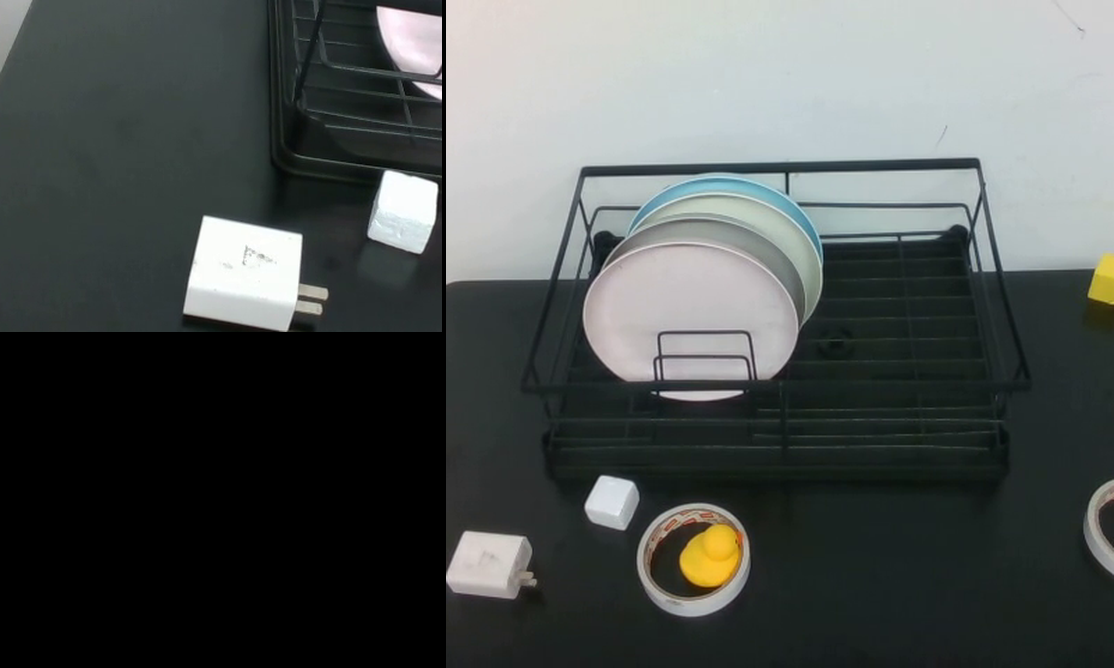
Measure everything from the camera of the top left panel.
<question>How far apart are the small white cube @ (402, 211) and the white charger @ (247, 275) in real space, point to point, in m? Roughly is fine.</question>
<answer>I'd say 0.11 m.</answer>
<question>What's the minimum gripper opening that fits around the small white cube @ (402, 211), in m? Roughly is fine.</question>
<answer>Looks like 0.04 m.</answer>
